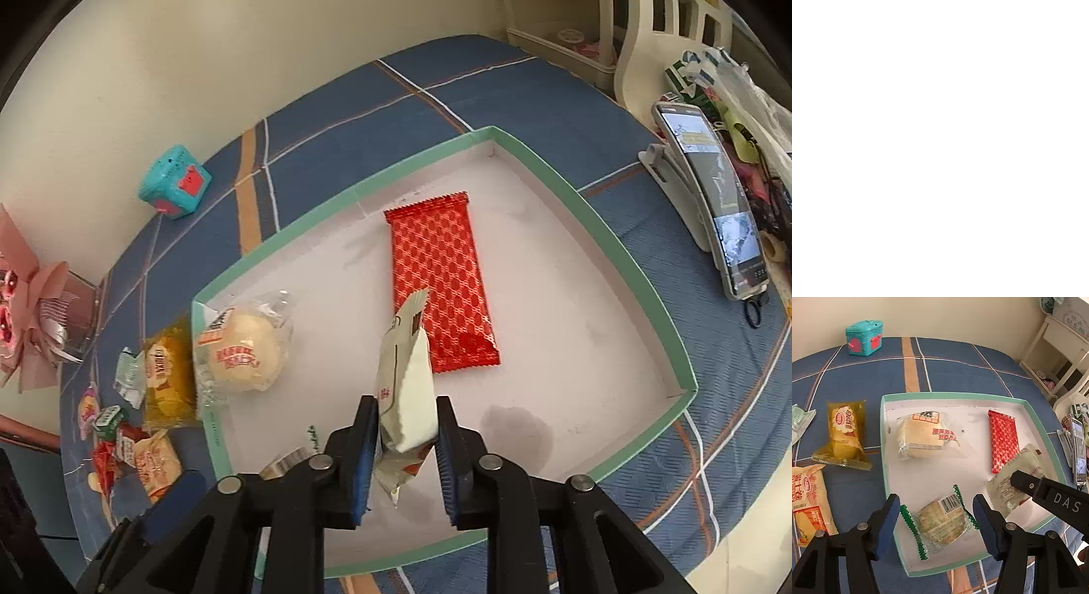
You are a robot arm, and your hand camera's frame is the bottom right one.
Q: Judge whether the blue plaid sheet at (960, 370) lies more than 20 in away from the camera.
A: nope
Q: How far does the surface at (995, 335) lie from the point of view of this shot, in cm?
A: 43.3 cm
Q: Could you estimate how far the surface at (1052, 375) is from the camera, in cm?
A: 58.6 cm
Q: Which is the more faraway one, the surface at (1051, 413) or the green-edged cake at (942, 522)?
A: the surface at (1051, 413)
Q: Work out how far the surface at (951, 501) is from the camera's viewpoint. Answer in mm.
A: 159 mm
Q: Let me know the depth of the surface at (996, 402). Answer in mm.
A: 276 mm
